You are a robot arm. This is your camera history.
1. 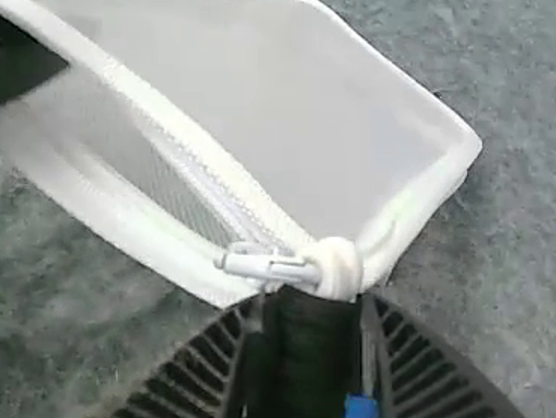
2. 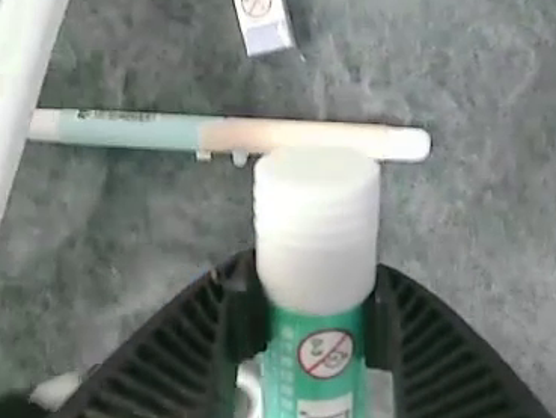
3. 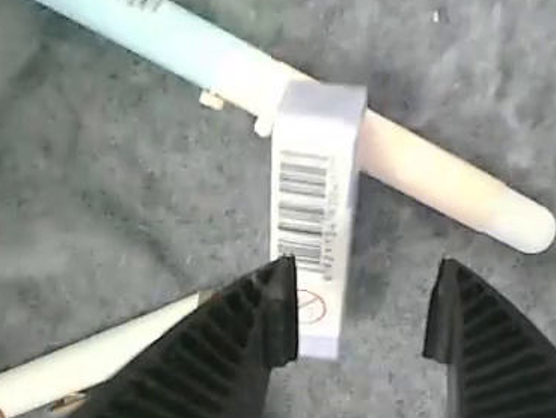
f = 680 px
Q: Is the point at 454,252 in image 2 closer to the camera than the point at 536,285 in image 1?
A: Yes
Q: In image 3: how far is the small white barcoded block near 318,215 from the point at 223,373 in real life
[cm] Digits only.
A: 4.2
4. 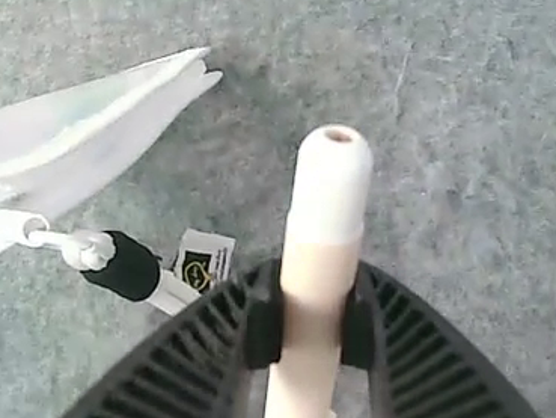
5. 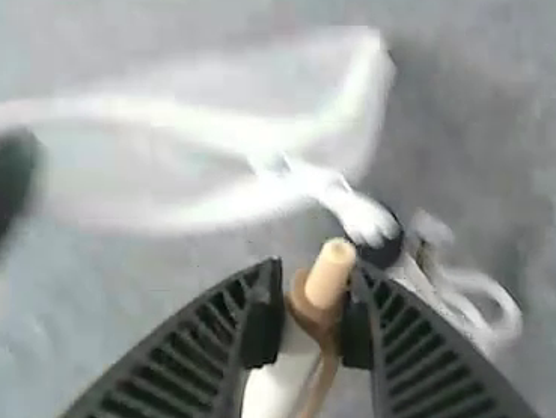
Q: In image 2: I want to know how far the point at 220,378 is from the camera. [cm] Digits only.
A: 10.4
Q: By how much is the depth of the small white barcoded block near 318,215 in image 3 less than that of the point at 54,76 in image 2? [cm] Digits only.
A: 12.1
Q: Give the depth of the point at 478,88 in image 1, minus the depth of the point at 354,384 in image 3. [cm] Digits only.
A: 30.6
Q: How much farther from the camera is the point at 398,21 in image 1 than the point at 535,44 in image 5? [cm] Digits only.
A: 14.2
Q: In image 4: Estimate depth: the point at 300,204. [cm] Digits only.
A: 12.1
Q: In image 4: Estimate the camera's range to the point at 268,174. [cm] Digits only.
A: 35.9
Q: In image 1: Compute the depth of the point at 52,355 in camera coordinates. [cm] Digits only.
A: 28.4
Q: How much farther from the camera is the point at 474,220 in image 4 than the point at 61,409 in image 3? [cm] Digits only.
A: 12.5
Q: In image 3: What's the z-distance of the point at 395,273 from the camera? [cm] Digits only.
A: 15.8
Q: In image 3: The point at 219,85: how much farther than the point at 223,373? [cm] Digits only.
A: 3.7
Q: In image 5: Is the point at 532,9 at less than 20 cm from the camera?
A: No
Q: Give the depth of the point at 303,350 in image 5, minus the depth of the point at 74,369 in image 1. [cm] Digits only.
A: -15.1
